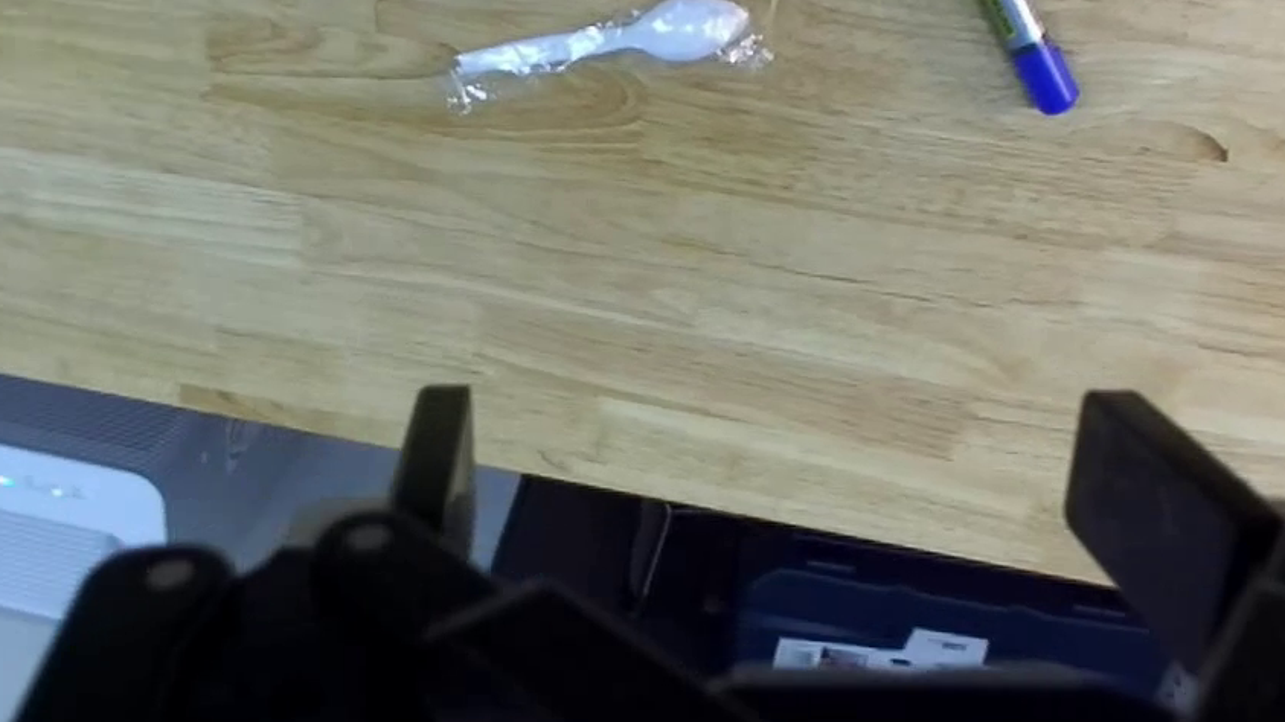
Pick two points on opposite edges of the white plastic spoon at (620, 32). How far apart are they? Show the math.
True span ~ 11.9 cm
Edge pixels: (510, 41), (749, 23)
Span in pixels = sqrt((749 - 510)**2 + (41 - 23)**2) = 240 px
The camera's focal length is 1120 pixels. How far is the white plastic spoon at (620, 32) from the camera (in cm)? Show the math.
Distance from the camera = focal length * true span / span in pixels = 1120 * 11.9 / 240 = 55.5 cm
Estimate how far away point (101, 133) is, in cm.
63.9
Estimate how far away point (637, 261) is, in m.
0.619
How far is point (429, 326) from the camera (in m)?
0.668
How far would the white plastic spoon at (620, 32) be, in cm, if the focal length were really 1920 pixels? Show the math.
Distance from the camera = focal length * true span / span in pixels = 1920 * 11.9 / 240 = 95.2 cm
